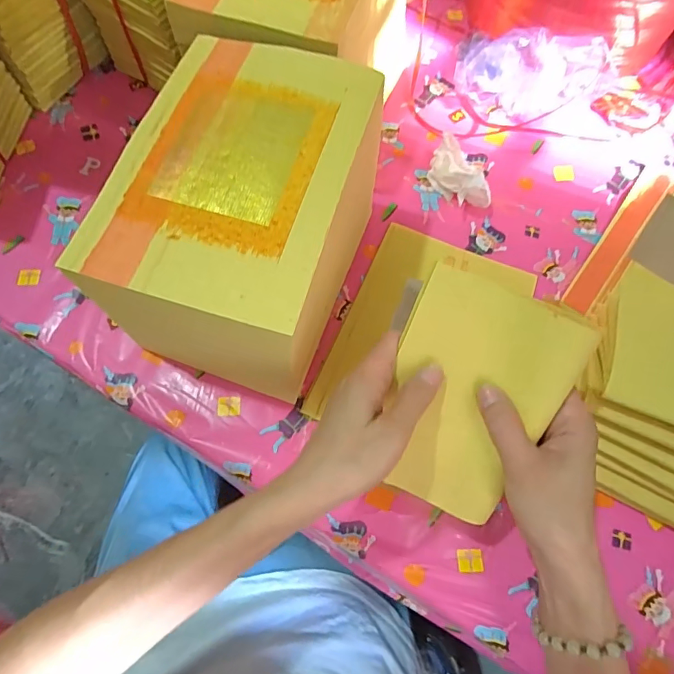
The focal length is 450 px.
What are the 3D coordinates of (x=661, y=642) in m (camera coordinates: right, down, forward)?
(0.257, 0.242, 0.361)

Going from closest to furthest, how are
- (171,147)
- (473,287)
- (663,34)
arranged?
1. (473,287)
2. (171,147)
3. (663,34)

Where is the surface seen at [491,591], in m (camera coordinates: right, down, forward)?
(0.127, 0.210, 0.374)

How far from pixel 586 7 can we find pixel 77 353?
65.4cm

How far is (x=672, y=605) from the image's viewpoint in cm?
36.8

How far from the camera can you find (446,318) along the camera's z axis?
0.984 feet

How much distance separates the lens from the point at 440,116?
55.8 cm

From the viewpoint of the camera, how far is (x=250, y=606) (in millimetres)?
481

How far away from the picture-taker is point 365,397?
278 mm

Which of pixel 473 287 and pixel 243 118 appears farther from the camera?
pixel 243 118

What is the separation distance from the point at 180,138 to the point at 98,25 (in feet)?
1.042

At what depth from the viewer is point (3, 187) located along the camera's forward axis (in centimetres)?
49.3

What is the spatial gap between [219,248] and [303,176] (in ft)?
0.263

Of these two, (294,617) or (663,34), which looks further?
(663,34)

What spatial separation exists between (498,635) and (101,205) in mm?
442

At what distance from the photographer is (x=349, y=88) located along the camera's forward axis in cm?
35.2

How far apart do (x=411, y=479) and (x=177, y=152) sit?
0.292 meters

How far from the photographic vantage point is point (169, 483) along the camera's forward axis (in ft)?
2.056

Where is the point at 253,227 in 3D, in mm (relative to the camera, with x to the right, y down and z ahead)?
(-57, -75, 311)

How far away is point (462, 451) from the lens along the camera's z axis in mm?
320

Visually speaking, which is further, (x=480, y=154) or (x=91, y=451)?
(x=91, y=451)

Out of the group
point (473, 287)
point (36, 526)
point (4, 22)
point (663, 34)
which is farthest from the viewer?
point (36, 526)

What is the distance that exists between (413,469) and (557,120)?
479 mm
